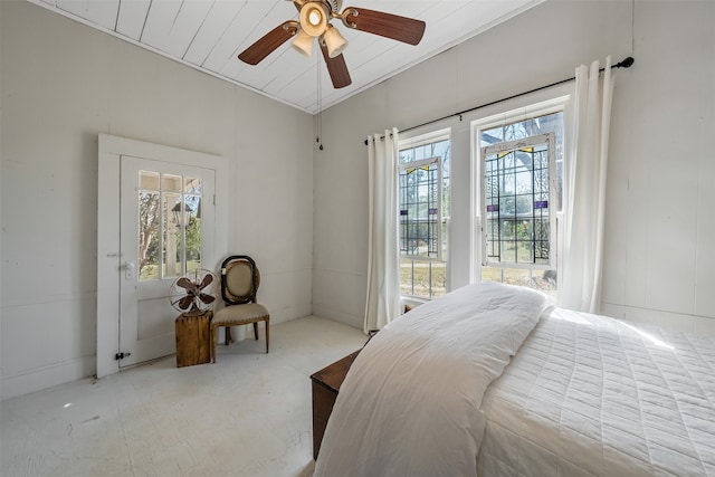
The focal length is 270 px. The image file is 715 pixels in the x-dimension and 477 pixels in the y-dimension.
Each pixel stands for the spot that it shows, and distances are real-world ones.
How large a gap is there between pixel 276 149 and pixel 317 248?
1.47 m

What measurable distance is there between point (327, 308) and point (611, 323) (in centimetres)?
298

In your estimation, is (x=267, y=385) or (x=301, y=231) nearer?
(x=267, y=385)

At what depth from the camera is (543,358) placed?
1.07 meters

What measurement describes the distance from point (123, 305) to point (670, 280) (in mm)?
4124

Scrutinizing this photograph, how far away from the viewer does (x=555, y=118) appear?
82.9 inches

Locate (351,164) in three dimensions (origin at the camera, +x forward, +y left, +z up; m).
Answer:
(3.47, 0.08, 0.96)

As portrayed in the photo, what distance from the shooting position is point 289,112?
3.65 metres

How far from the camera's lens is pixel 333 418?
1.02m

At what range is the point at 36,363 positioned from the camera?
2057 mm

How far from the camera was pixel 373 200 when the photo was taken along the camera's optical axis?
3.06 metres

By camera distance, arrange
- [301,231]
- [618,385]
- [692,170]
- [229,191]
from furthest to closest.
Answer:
[301,231]
[229,191]
[692,170]
[618,385]

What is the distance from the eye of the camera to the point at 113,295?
7.63ft

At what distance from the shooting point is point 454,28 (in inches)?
91.2

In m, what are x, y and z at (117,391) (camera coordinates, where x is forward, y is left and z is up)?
(2.05, 1.85, -1.18)

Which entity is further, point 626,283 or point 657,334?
point 626,283

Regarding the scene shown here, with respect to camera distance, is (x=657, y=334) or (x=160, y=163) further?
(x=160, y=163)

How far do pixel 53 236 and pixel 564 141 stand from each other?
159 inches

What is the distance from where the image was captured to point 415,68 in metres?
2.84

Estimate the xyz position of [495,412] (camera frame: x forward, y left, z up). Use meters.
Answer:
(0.79, -0.41, -0.52)

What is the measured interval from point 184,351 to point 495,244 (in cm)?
294

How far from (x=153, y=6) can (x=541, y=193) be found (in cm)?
338

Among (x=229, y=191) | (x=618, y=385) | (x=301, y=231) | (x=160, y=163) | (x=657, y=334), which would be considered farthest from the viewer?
(x=301, y=231)
